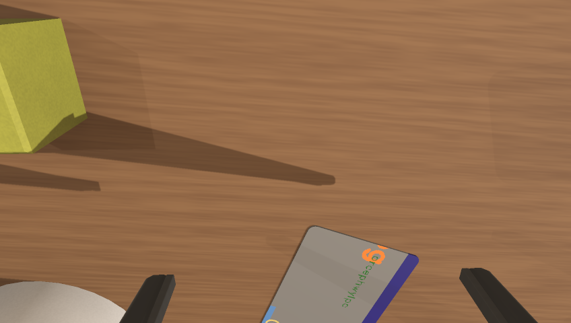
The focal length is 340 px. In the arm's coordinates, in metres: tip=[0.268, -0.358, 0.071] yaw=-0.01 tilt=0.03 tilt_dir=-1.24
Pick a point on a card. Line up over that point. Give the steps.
Card: pixel (339, 280)
Going straight down, the gripper lands at: (306, 197)
Gap right in the picture ~ 0.015 m
Gap up in the picture ~ -0.045 m
Picture right, in the arm's axes = (cos(yaw), sin(yaw)) = (cos(-0.01), sin(-0.01)) = (1.000, -0.010)
Picture up, in the arm's axes = (-sin(yaw), cos(yaw)) = (0.010, 1.000)
Move = gap right * picture right + gap up * picture up = 0.015 * (1.000, -0.010) + (-0.045) * (0.010, 1.000) = (0.015, -0.045) m
New position = tip + move = (0.268, -0.358) + (0.015, -0.045) = (0.283, -0.403) m
Length of the move = sqrt(0.015**2 + (-0.045)**2) = 0.047 m
Lined up before moving (within 0.02 m)? 0.047 >= 0.02, so no
